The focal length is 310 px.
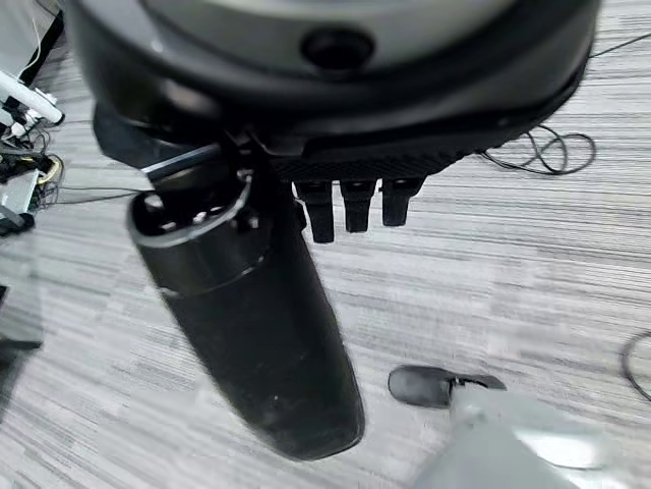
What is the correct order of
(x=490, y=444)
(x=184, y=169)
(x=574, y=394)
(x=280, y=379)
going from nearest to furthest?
(x=184, y=169), (x=280, y=379), (x=490, y=444), (x=574, y=394)

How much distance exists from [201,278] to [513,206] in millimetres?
703

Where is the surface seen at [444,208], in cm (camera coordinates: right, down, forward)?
(25.5, -9.5, 65.9)

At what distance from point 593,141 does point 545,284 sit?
0.323 metres

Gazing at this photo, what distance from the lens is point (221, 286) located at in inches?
2.54

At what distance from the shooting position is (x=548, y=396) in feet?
1.701

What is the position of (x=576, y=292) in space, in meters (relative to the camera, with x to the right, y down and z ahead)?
(0.452, 0.072, 0.553)

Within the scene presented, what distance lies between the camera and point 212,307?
2.63 inches

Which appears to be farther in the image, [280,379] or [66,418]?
[66,418]

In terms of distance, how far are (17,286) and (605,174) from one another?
1633 millimetres

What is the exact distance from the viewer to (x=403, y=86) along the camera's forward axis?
4.5 centimetres

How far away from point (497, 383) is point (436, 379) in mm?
102

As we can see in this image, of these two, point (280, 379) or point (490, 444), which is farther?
point (490, 444)

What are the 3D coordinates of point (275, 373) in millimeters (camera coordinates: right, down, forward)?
(-13, 31, 80)

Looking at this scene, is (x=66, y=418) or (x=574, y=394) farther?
(x=66, y=418)

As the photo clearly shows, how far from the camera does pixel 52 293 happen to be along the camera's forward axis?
93.0cm

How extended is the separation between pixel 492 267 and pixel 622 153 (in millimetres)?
341

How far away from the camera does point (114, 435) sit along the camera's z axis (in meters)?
0.719

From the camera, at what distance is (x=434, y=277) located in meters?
0.623

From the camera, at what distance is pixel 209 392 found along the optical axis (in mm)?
673

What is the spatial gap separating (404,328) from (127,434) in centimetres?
67.7

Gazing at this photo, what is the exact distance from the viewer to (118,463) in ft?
2.284

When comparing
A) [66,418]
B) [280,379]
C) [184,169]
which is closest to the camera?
[184,169]
